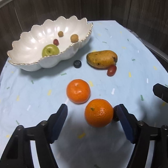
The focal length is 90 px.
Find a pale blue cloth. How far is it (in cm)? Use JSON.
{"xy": [130, 64], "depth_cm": 22.2}
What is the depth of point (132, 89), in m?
0.183
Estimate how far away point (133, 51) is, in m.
0.253
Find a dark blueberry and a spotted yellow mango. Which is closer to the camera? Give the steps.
Dark blueberry: at (77, 63), depth ≈ 21.6 cm
Spotted yellow mango: at (101, 58), depth ≈ 19.5 cm
Depths: 19.5 < 21.6
Closer to the camera: spotted yellow mango
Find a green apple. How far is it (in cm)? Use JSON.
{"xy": [50, 50], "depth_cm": 19.4}
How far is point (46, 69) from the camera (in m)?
0.221
